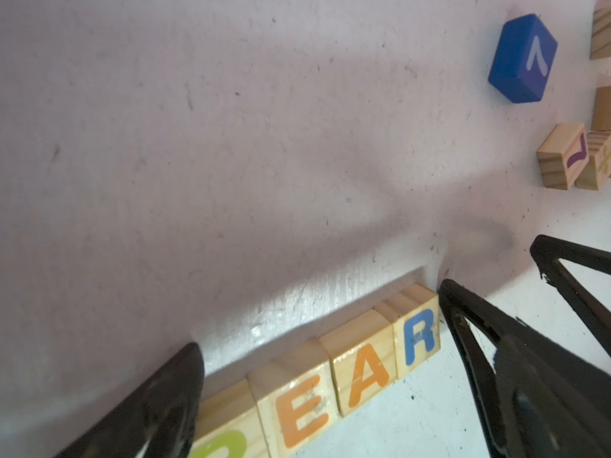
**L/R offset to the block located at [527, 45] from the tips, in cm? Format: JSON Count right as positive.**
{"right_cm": 9}

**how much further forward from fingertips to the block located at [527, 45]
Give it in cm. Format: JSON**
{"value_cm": 9}

